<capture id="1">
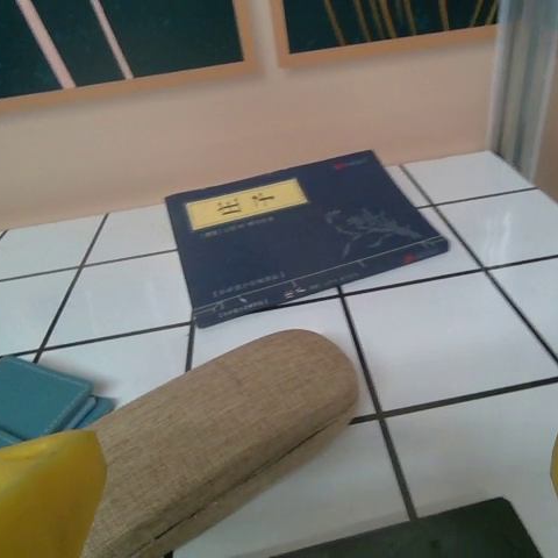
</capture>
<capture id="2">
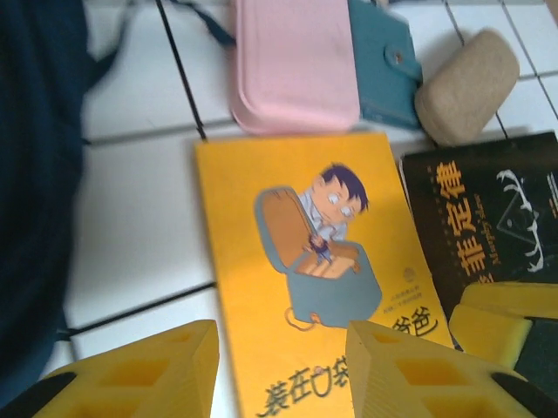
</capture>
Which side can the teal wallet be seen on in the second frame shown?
right
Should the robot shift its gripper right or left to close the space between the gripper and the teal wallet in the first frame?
left
